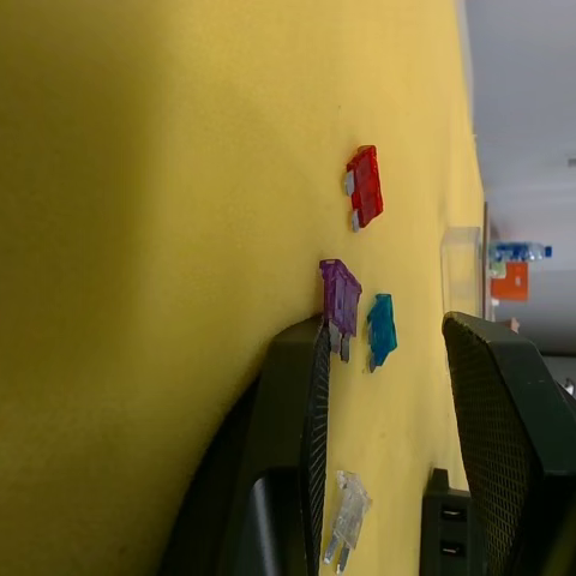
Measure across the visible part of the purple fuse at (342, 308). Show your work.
True size ~ 2.5 cm
Opposite edges: (339, 259), (347, 360)
Apparent size = sqrt((347 - 339)**2 + (360 - 259)**2) = 101 px
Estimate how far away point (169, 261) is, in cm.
6.2
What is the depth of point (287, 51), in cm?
8.8
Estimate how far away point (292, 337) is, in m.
0.083
